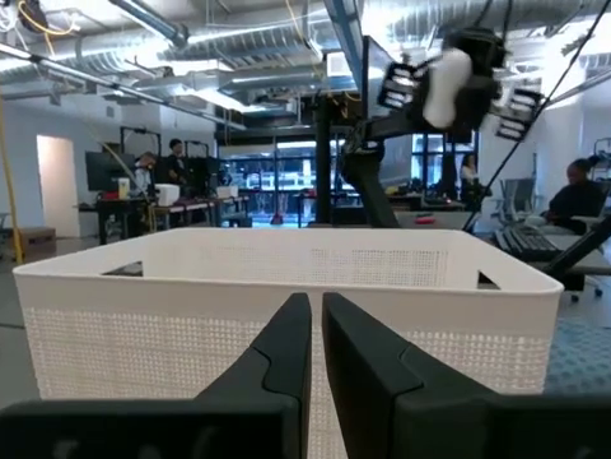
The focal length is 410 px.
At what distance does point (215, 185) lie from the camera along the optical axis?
17.077ft

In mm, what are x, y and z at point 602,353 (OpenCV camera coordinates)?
(368, 155, 537)

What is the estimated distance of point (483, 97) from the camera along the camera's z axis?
0.50 meters

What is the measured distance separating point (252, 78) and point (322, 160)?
4059 millimetres

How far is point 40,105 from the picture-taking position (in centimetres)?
483.5

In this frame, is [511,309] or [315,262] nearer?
[511,309]

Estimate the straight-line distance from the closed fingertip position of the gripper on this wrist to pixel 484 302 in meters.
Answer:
0.15

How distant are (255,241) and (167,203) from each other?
3854 millimetres

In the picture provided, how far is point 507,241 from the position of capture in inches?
47.53

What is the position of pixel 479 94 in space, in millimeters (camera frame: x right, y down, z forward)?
(202, -157, 498)

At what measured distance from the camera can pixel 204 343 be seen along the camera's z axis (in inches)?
10.27

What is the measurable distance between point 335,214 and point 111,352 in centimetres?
105.7

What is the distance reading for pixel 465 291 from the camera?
0.757ft

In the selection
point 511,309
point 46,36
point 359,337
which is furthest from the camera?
point 46,36

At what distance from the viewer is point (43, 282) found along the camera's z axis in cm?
26.8

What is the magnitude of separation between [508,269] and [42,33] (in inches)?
189.33

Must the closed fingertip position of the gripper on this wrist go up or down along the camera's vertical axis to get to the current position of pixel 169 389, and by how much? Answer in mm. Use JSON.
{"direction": "down", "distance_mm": 89}

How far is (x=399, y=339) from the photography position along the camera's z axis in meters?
0.08

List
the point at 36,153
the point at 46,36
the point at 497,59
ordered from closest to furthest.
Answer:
1. the point at 497,59
2. the point at 46,36
3. the point at 36,153

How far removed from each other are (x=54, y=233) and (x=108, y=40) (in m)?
2.42

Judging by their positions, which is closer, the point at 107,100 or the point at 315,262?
the point at 315,262

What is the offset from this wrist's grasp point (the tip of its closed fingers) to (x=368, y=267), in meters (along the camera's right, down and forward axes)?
(0.075, 0.026, 0.405)

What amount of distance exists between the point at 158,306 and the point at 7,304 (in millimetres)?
4103

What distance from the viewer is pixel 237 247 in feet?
1.78

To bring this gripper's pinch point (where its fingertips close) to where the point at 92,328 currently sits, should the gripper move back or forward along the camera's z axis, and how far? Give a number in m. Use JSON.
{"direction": "forward", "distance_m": 0.161}

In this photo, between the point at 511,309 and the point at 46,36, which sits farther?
the point at 46,36

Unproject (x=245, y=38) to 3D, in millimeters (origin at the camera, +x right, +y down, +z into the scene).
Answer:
(-599, -1869, 4017)
